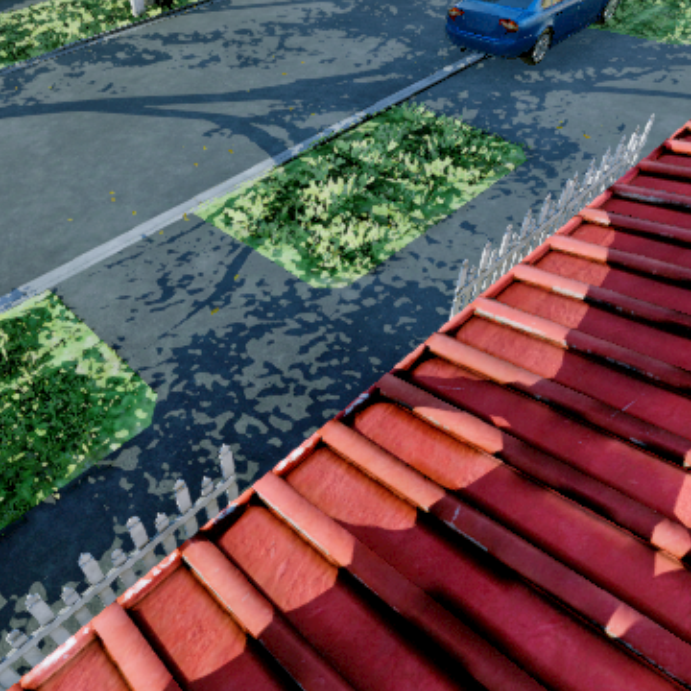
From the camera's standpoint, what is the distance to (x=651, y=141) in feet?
32.5

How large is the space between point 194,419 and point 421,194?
478cm

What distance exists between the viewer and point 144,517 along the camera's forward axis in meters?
5.32

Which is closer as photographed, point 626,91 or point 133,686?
point 133,686

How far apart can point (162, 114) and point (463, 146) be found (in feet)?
17.5

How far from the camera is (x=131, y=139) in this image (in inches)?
392

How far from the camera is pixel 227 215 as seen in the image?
8.53 meters

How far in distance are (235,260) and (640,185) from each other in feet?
19.1

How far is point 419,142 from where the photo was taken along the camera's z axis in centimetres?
990

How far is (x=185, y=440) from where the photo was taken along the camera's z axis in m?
5.87

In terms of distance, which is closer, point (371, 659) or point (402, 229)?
point (371, 659)

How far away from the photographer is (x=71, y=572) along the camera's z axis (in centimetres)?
496

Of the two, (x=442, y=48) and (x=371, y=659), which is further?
(x=442, y=48)

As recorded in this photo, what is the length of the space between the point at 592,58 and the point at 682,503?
12.8 m

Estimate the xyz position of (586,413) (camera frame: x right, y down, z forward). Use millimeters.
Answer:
(602, 167, 1667)

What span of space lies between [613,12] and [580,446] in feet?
48.5

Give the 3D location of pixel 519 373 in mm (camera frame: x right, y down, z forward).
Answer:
(476, 72, 1804)

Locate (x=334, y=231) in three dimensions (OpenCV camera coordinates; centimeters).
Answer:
(-17, -155, 822)

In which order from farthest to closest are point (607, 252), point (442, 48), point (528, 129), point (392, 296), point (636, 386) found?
point (442, 48), point (528, 129), point (392, 296), point (607, 252), point (636, 386)

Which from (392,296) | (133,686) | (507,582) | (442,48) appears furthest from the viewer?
(442,48)

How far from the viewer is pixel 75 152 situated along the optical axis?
379 inches

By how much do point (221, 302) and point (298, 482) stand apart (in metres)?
5.83

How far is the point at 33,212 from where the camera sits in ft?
27.8
